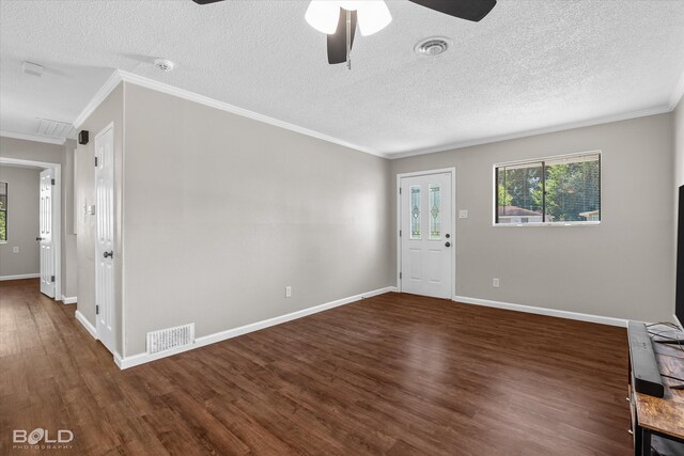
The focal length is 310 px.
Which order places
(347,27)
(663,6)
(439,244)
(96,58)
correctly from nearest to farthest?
(347,27) < (663,6) < (96,58) < (439,244)

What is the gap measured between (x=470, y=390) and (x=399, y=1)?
8.74 ft

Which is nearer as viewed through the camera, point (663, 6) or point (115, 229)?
point (663, 6)

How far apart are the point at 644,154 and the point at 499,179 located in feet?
5.23

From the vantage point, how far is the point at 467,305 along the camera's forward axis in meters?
4.80

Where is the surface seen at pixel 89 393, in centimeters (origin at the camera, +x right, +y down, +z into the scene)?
(-186, 122, 230)

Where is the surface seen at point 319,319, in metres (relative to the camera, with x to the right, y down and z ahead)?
(-0.30, 1.22, 4.14)

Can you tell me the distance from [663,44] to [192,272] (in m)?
4.28

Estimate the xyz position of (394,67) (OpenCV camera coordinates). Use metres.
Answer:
(0.44, -1.33, 2.59)

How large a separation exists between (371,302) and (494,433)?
10.5 ft

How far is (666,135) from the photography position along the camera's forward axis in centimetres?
350

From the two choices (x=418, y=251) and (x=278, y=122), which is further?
(x=418, y=251)

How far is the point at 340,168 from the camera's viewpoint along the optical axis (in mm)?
4902

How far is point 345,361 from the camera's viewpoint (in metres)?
2.87

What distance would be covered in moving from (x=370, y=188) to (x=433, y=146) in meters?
1.25

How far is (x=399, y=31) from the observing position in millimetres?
2098

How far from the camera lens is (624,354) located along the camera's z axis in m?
2.99

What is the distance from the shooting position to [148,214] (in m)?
2.85

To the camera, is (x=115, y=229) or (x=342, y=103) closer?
(x=115, y=229)

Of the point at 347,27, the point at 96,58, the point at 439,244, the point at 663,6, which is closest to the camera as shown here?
the point at 347,27

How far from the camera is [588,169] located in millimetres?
4047

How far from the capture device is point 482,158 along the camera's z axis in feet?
15.8

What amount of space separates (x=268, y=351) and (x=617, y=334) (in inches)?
150
